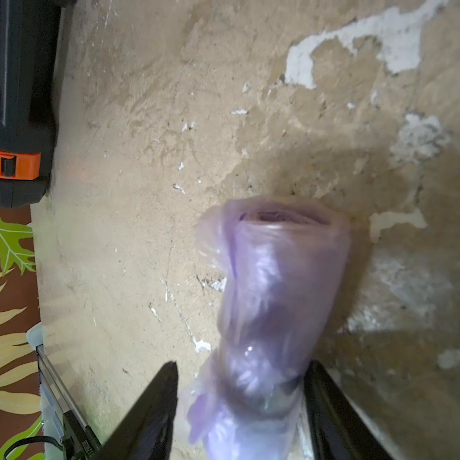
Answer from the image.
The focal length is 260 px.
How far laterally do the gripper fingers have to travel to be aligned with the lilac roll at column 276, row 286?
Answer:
right 1.0 cm
